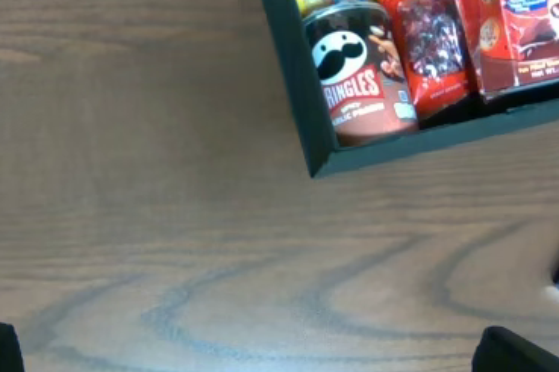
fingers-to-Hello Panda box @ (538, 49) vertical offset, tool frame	0.8 cm up
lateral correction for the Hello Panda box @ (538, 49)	Right
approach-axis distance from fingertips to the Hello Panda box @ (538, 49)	25.2 cm
